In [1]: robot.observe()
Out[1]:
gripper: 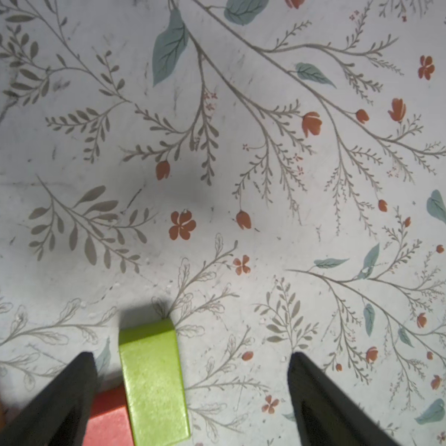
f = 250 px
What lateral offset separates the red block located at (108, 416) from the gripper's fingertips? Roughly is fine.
4 cm left

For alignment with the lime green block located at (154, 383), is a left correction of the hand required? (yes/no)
yes

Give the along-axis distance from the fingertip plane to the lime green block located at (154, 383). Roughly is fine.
about 2 cm

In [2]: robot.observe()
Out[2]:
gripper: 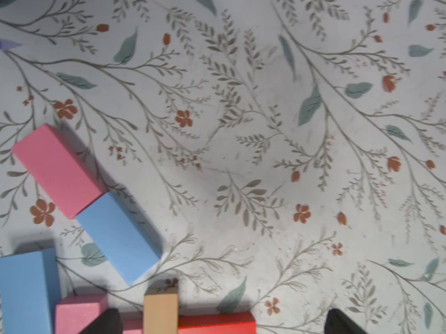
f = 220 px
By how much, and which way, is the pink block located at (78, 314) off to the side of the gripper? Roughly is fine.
10 cm left

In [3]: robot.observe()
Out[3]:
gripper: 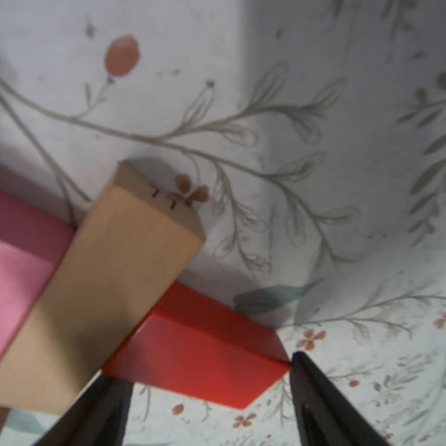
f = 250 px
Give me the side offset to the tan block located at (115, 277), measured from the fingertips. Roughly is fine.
2 cm left

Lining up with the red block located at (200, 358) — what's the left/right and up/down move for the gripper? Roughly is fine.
0 cm left, 2 cm up

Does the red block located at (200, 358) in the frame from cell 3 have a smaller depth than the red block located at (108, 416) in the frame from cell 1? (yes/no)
yes

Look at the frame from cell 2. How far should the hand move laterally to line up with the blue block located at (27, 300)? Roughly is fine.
13 cm left

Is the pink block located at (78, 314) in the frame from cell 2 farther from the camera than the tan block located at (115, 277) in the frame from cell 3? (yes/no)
yes

